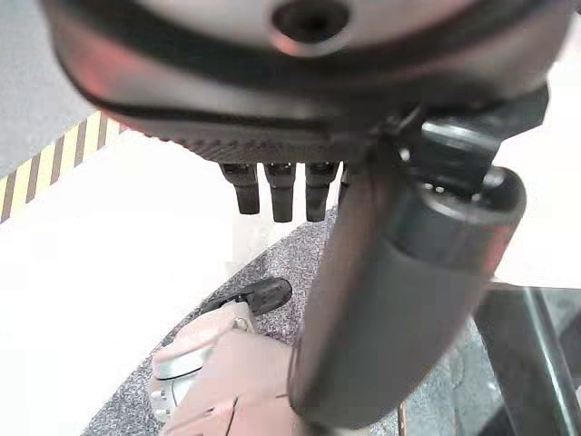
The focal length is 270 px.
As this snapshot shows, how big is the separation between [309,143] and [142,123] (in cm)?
4.0

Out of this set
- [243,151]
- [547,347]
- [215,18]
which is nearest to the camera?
[215,18]

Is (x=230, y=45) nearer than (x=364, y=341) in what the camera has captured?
Yes

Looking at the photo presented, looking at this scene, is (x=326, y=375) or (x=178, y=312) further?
(x=178, y=312)

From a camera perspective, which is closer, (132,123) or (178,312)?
(132,123)

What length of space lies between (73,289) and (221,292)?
12.51 inches

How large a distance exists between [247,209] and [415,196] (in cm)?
14.4

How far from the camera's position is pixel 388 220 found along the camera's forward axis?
6.1cm

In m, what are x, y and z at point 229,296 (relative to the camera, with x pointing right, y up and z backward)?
(-0.167, -0.149, -0.606)

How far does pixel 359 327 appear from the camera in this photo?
0.077 metres

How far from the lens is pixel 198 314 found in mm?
599

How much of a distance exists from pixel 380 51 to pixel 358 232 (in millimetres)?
39

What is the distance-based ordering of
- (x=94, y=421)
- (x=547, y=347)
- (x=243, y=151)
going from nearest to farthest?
(x=243, y=151) → (x=547, y=347) → (x=94, y=421)

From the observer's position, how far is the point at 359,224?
0.070 m

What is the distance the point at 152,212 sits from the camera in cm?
63.3

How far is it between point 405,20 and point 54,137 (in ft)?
2.856

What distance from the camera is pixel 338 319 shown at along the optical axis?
0.082 metres

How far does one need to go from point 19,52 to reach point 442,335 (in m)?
1.070

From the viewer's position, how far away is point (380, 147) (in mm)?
64

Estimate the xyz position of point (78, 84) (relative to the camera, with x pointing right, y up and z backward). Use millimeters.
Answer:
(-47, 31, -56)

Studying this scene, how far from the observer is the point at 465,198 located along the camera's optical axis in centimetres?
5.9

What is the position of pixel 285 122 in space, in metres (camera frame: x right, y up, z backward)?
(-0.004, 0.024, -0.062)

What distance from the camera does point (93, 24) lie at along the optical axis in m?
0.046
